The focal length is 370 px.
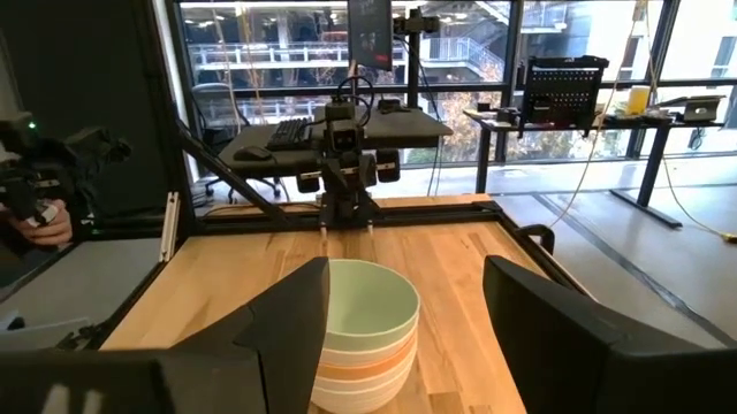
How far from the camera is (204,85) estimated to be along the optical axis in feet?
11.59

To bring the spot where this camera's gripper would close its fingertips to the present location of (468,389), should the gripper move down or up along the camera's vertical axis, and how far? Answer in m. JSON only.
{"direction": "down", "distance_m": 0.206}

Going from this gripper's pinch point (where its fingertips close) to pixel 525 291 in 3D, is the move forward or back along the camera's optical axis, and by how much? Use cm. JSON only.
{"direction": "back", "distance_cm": 2.8}

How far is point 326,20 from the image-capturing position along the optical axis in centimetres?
344.2

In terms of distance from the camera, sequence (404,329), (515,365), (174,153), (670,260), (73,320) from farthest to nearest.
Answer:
(670,260) > (73,320) > (174,153) > (404,329) > (515,365)

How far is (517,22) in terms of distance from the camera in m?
3.64

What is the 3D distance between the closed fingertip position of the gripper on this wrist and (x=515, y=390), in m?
0.44

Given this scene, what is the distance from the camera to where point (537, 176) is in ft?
13.30

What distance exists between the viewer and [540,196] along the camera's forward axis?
3603 millimetres

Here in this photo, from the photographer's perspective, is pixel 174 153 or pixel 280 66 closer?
pixel 174 153

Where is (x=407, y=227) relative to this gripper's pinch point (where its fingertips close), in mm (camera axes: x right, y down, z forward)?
(69, 26, 784)

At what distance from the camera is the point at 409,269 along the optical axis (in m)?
0.72

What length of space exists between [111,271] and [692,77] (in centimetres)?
557.9

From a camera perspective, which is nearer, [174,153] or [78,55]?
[174,153]

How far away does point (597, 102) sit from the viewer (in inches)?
97.69

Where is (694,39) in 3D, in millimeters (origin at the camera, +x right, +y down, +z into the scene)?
(3294, -1731, 3809)

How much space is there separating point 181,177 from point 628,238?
304.1cm

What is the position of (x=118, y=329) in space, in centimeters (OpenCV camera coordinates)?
(-39.1, 18.6, 56.7)

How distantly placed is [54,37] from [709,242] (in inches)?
191.60

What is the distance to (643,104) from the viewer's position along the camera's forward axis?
2.73 metres

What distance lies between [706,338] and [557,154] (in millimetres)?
2575

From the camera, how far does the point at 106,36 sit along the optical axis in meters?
2.64

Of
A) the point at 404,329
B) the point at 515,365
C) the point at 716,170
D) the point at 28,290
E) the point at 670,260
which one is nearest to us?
the point at 515,365

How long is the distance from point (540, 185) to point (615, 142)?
3.513ft

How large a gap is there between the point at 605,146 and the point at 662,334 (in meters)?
4.74

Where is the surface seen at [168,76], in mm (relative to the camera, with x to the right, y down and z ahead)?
(-402, -258, 728)

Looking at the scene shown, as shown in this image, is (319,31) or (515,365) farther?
(319,31)
